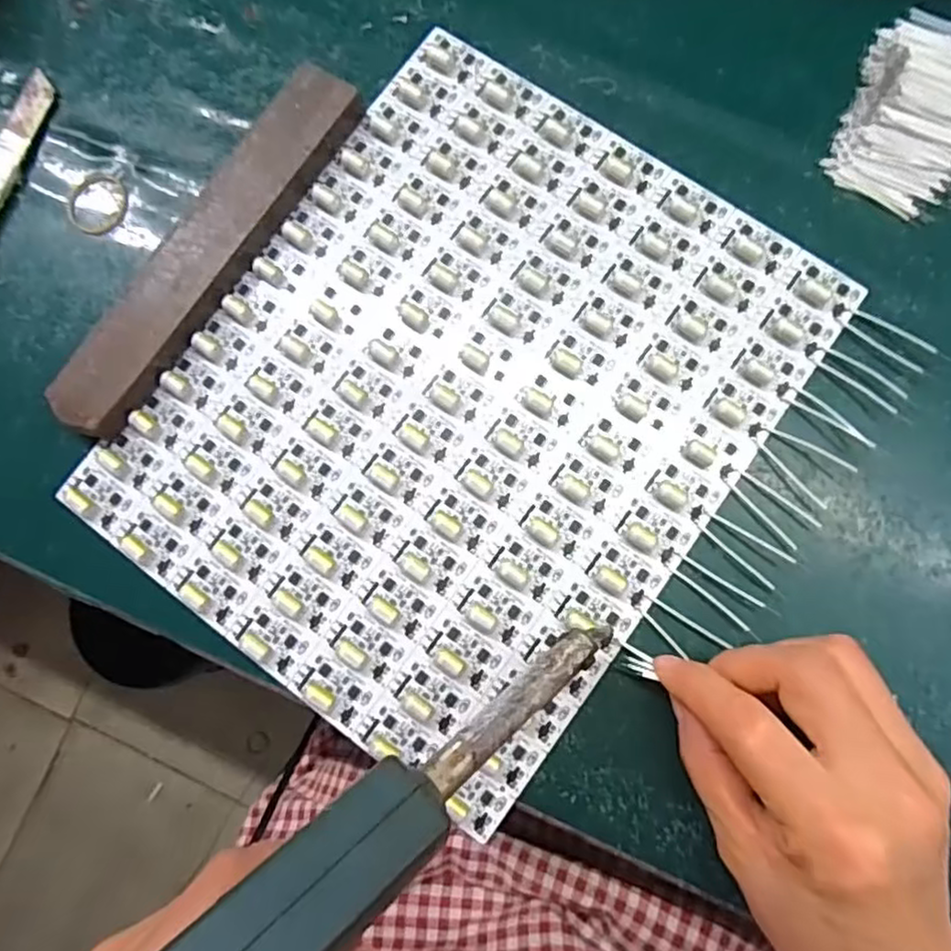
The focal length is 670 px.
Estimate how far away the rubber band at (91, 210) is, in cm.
32.8
